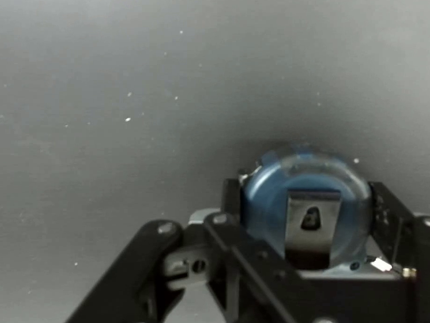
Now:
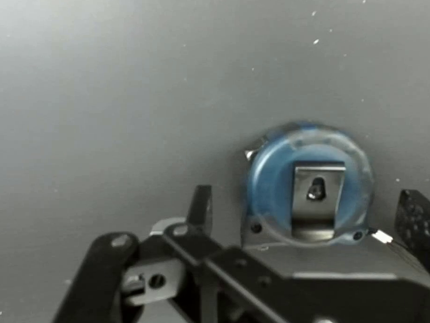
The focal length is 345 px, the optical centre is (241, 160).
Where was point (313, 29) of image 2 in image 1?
[126, 105]
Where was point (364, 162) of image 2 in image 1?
moved
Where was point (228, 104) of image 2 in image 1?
[37, 147]
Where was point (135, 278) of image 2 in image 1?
on the gripper
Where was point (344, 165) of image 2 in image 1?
moved
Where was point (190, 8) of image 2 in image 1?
[12, 52]
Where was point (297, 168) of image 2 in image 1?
moved
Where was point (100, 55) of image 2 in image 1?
out of view
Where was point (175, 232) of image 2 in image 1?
on the gripper
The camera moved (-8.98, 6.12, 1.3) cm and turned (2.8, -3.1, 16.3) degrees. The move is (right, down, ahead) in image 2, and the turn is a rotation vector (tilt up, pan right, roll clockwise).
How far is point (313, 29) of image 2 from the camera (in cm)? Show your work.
Match in image 1: (126, 105)
Lens distortion: small
Corrected for the turn = (126, 105) rotated by (-2.8, 3.1, -16.3) degrees = (138, 154)
Disparity in x = 138 - 313 = -175 px
Pixels from centre = 138 - 241 = -103 px
Depth = (focal length × move right - pixels from centre × move ahead) / disparity = (345 × (-8.98) - (-103) × 1.3) / (-175) = (-3098.1 - (-133.9)) / (-175) = -2964.2 / (-175) = 16.9 cm
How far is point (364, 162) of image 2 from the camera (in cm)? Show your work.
Match in image 1: it moved, so can't triangulate
Depth ≈ 17.6 cm
